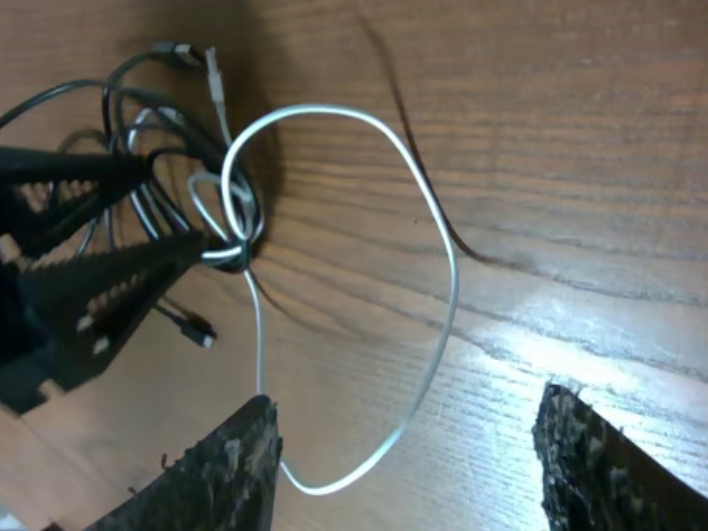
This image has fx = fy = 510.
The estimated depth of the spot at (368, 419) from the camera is 0.28 m.
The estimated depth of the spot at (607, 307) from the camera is 0.19 m.
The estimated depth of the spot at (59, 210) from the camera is 0.26 m.
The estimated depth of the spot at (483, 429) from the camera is 0.24 m.
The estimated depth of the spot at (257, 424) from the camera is 0.09 m.
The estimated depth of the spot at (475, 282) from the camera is 0.22 m.
